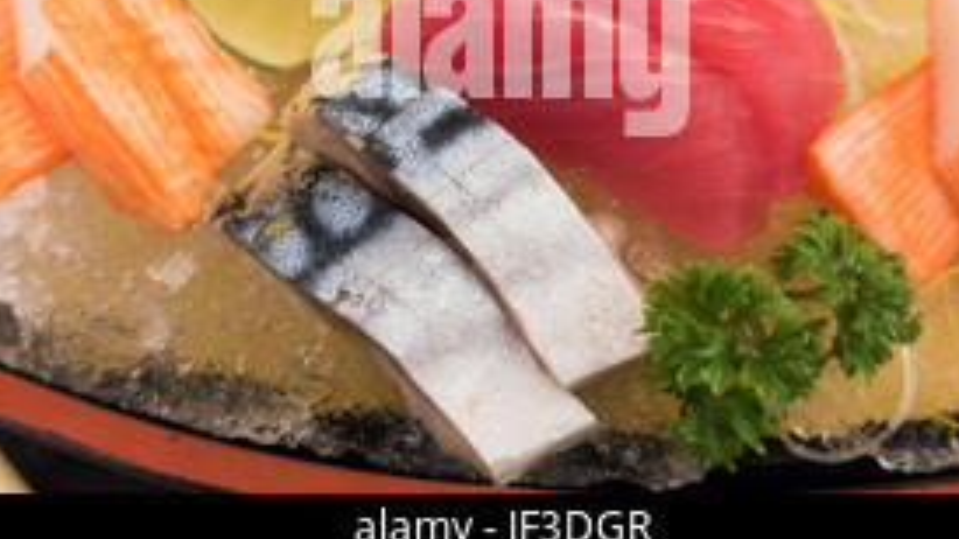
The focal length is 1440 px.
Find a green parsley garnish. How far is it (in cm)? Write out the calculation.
Location: (775, 334)
Endpoints: (673, 393), (901, 260)
Apparent size = sqrt((901 - 673)^2 + (393 - 260)^2) = 264 px
True size: about 4.2 cm
Depth = focal length * true size / apparent size = 1440 * 4.2 / 264 = 22.9 cm
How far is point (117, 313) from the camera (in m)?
0.257
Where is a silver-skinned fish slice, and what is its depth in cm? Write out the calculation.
Location: (411, 313)
Endpoints: (267, 173), (558, 449)
Apparent size = sqrt((558 - 267)^2 + (449 - 173)^2) = 401 px
True size: about 6.4 cm
Depth = focal length * true size / apparent size = 1440 * 6.4 / 401 = 23.0 cm
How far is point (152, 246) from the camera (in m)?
0.262
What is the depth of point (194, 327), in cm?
25.6
